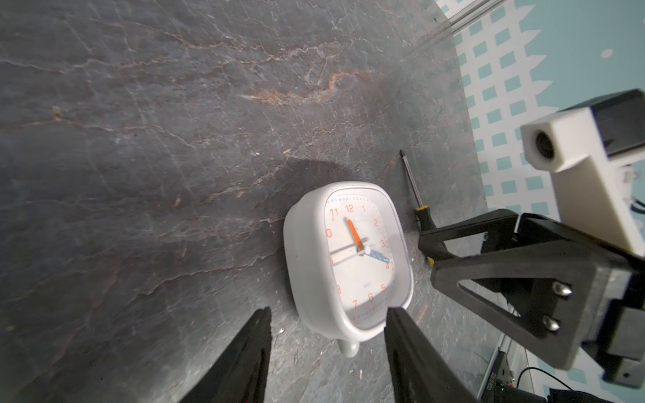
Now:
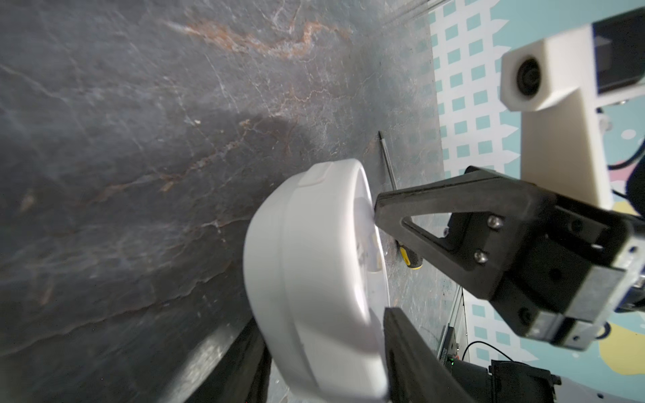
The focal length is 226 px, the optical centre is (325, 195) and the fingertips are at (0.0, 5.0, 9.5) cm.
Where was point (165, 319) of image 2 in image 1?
[239, 278]
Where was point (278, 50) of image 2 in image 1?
[309, 98]
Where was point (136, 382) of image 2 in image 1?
[223, 314]
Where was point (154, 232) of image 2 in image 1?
[233, 222]
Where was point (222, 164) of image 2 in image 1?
[272, 180]
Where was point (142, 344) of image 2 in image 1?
[226, 291]
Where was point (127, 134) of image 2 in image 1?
[220, 163]
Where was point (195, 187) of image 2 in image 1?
[256, 195]
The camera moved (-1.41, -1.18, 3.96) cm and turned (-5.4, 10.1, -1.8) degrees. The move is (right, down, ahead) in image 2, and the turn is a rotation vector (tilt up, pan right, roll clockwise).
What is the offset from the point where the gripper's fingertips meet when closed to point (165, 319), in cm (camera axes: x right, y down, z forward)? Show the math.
Same point in image 1: (239, 278)
Lens distortion: small
Without the rotation = (239, 278) rotated by (5.4, -10.1, 1.8) degrees = (191, 257)
Disparity in y = 257 - 319 = -62 px
Pixels from centre = 257 - 195 = 62 px
Depth = (focal length * move down - pixels from centre * move ahead) / disparity = (226 * (-1.18) - 62 * 3.96) / (-62) = (-266.68 - 245.52) / (-62) = -512.2 / (-62) = 8.3 cm
Right of the camera: about -5.9 cm
Down from the camera: about 4.3 cm
From the fingertips = (right, down, depth) - fingertips = (-5.9, 4.3, 8.3) - (0.0, 5.0, 9.5) = (-5.9, -0.7, -1.2) cm
If I closed now, would that point be between the fingertips? no
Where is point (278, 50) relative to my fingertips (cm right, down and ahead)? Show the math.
Same point in image 1: (309, 98)
Lens distortion: small
Without the rotation = (309, 98) rotated by (5.4, -10.1, 1.8) degrees = (270, 67)
Disparity in y = 67 - 50 = 17 px
Pixels from centre = 67 - 195 = -128 px
Depth = (focal length * move down - pixels from centre * move ahead) / disparity = (226 * (-1.18) - (-128) * 3.96) / 17 = (-266.68 - (-506.88)) / 17 = 240.2 / 17 = 14.1 cm
Right of the camera: about -2.9 cm
Down from the camera: about -8.5 cm
From the fingertips = (right, down, depth) - fingertips = (-2.9, -8.5, 14.1) - (0.0, 5.0, 9.5) = (-2.9, -13.5, 4.6) cm
If I closed now, would that point be between the fingertips? no
